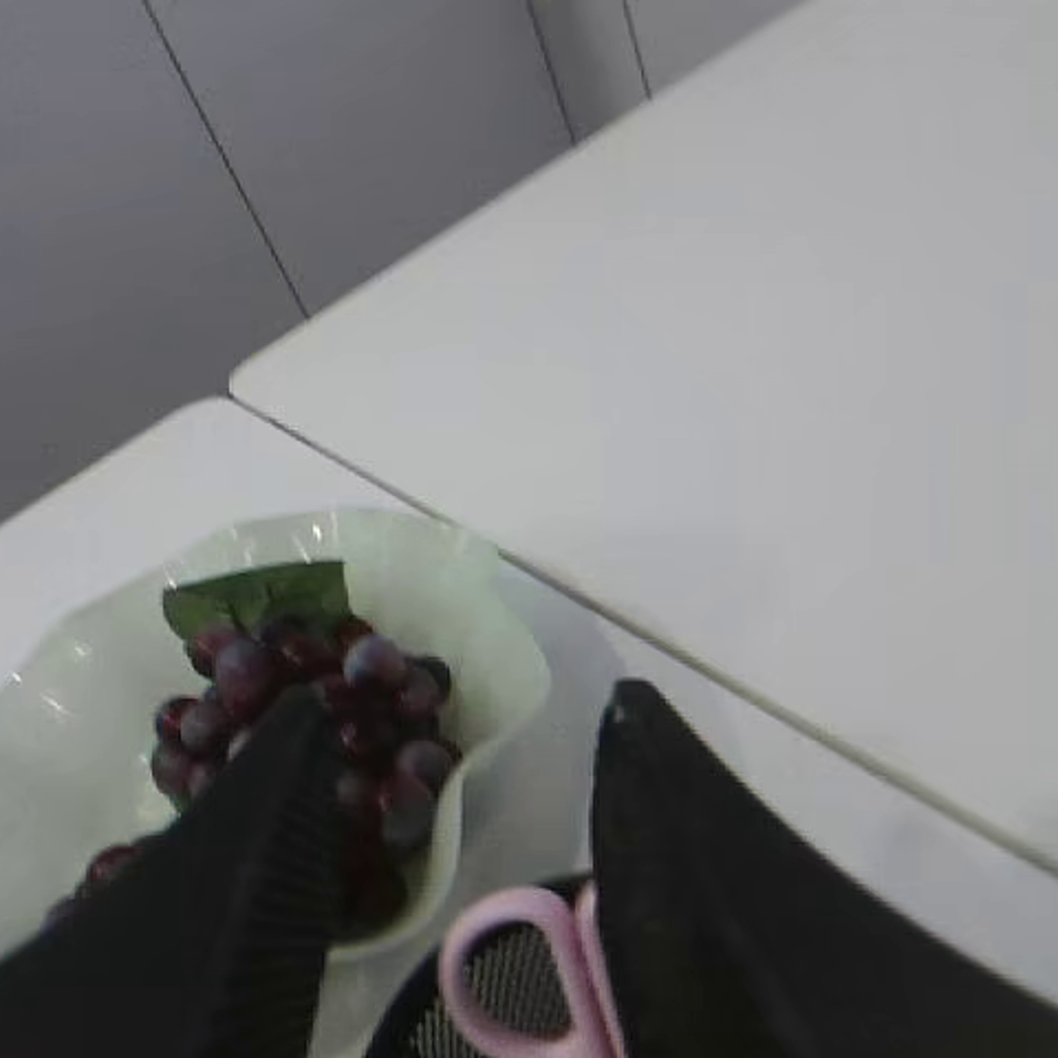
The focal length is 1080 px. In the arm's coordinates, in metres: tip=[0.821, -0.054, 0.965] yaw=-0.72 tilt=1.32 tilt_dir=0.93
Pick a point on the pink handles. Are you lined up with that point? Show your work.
Pink handles: pixel (516, 970)
Spot straight below the gripper: (606, 1009)
Gap right in the picture ≈ -0.017 m
Gap up in the picture ≈ 0.013 m
Picture right, in the arm's axes = (cos(yaw), sin(yaw)) = (cos(-0.72), sin(-0.72)) = (0.752, -0.659)
Picture up, in the arm's axes = (-sin(yaw), cos(yaw)) = (0.659, 0.752)
Move = gap right * picture right + gap up * picture up = -0.017 * (0.752, -0.659) + 0.013 * (0.659, 0.752) = (-0.004, 0.021) m
New position = tip + move = (0.821, -0.054) + (-0.004, 0.021) = (0.817, -0.033) m
Length of the move = sqrt((-0.004)^2 + 0.021^2) = 0.021 m
Lined up (within 0.02 m)? 0.021 >= 0.02, so no
